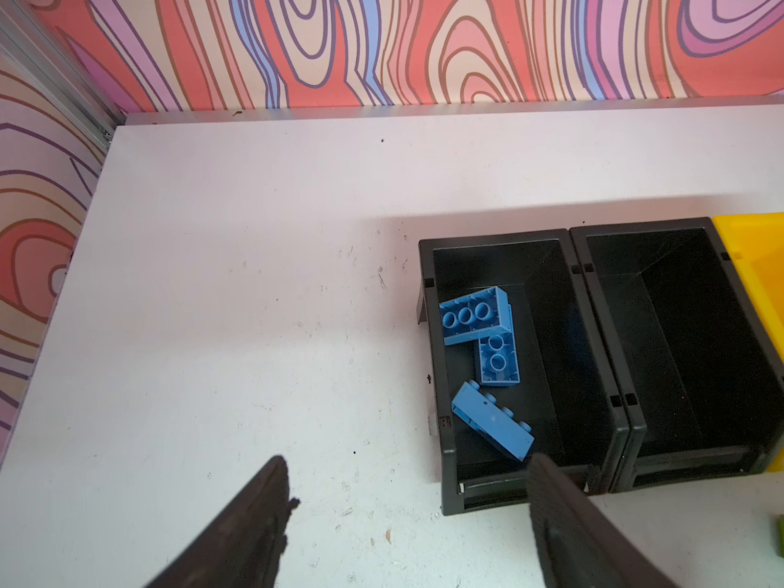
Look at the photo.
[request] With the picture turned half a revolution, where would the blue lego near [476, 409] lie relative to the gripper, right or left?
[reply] left
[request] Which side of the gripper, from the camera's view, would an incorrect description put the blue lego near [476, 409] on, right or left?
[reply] left
